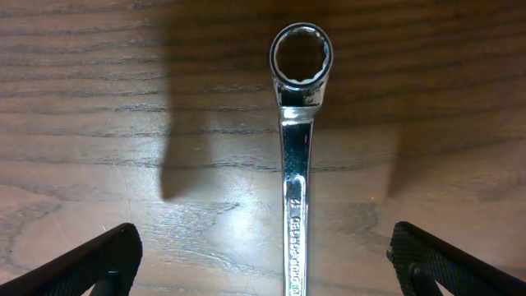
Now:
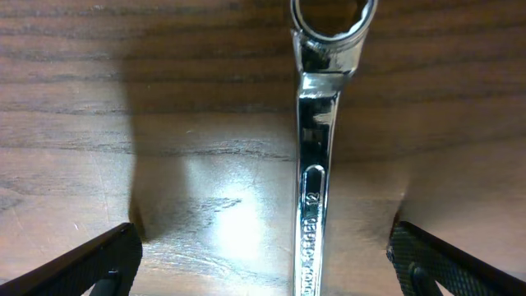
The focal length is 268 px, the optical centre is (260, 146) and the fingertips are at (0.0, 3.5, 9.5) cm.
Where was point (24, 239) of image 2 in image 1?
[61, 238]
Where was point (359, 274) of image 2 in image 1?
[341, 267]
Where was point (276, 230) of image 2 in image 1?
[269, 229]
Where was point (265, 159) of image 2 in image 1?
[258, 171]
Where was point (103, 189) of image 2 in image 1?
[126, 196]
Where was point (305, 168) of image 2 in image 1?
[289, 178]
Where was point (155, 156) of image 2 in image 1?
[169, 169]
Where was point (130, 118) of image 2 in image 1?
[149, 139]
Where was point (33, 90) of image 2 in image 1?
[75, 119]
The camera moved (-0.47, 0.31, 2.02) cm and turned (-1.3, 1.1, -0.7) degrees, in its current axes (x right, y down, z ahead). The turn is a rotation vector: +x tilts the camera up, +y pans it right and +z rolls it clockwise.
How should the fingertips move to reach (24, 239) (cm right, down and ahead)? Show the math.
Match in image 1: (61, 238)
Lens distortion: small
With the camera's turn undone = (61, 238) rotated by (1.3, -1.1, 0.7) degrees = (53, 230)
Parallax in x = 53 - 24 = 29 px
Pixels from centre = 53 - 260 = -207 px
Depth = (focal length × move right - pixels from centre × move ahead) / parallax = (268 × (-0.47) - (-207) × 2.02) / 29 = (-125.96 - (-418.14)) / 29 = 292.18 / 29 = 10.1 cm
Right of the camera = (x - centre x) × depth / focal length = (24 - 260) × 10.1 / 268 = -8.9 cm
Down from the camera = (y - centre y) × depth / focal length = (239 - 146) × 10.1 / 268 = 3.5 cm
Offset = (right, down, depth) - fingertips = (-8.9, 3.5, 10.1) - (0.0, 3.5, 9.5) = (-8.9, 0.0, 0.6) cm
Between the fingers? no
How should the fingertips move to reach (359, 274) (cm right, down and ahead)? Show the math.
Match in image 1: (341, 267)
Lens distortion: small
With the camera's turn undone = (341, 267) rotated by (1.3, -1.1, 0.7) degrees = (333, 260)
Parallax in x = 333 - 359 = -26 px
Pixels from centre = 333 - 260 = 73 px
Depth = (focal length × move right - pixels from centre × move ahead) / parallax = (268 × (-0.47) - 73 × 2.02) / (-26) = (-125.96 - 147.46) / (-26) = -273.42 / (-26) = 10.5 cm
Right of the camera = (x - centre x) × depth / focal length = (359 - 260) × 10.5 / 268 = 3.9 cm
Down from the camera = (y - centre y) × depth / focal length = (274 - 146) × 10.5 / 268 = 5.0 cm
Offset = (right, down, depth) - fingertips = (3.9, 5.0, 10.5) - (0.0, 3.5, 9.5) = (3.9, 1.5, 1.0) cm
Between the fingers? no
